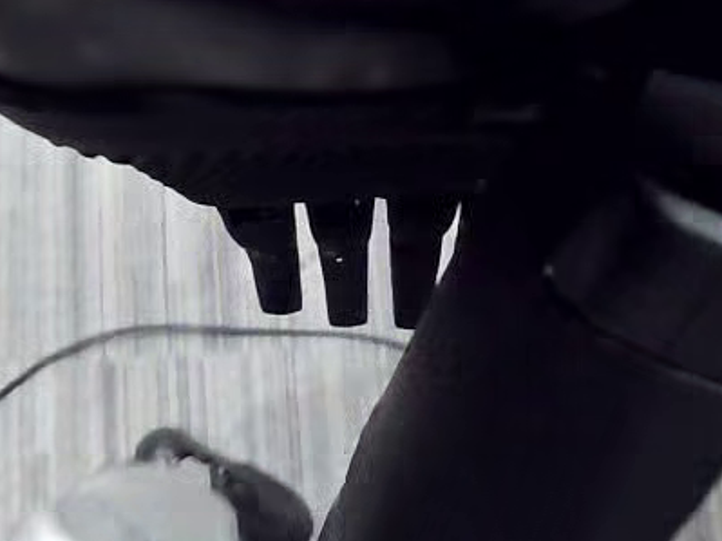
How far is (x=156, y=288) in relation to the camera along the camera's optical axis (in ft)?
1.899

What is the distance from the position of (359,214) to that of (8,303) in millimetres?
562

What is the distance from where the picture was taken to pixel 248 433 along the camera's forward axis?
55.9 centimetres

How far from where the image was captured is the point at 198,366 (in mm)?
566

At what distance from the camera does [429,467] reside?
0.068 m

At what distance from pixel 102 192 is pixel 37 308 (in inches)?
5.36

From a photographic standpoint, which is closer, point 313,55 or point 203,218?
point 313,55

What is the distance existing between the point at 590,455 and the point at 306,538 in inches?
21.41

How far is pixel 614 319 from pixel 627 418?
11 millimetres

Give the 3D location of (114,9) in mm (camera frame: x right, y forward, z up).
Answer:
(-20, 49, 21)

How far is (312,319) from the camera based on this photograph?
60.2 centimetres

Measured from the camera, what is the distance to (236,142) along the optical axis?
0.200 ft

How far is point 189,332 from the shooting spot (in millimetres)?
574

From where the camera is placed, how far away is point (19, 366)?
0.535 m

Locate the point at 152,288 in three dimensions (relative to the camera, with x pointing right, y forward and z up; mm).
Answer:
(-217, 578, -20)

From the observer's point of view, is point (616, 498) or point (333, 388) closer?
point (616, 498)

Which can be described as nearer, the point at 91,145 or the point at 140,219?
the point at 91,145

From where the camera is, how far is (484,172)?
0.061 meters

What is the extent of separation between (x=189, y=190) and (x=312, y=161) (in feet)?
0.072

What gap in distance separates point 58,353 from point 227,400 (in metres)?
0.169

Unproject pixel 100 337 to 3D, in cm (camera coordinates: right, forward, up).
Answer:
(-26.3, 55.5, -6.9)
